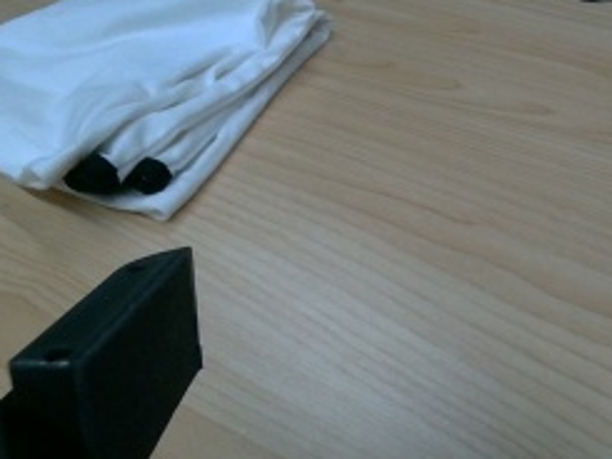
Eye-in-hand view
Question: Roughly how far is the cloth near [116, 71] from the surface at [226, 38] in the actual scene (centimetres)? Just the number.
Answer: 5.9

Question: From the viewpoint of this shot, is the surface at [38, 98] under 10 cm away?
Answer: No

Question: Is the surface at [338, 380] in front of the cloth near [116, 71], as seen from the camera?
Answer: Yes

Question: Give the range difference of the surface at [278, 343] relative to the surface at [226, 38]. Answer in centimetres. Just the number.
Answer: -11.5

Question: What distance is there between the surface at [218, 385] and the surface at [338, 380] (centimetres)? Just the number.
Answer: 3.8

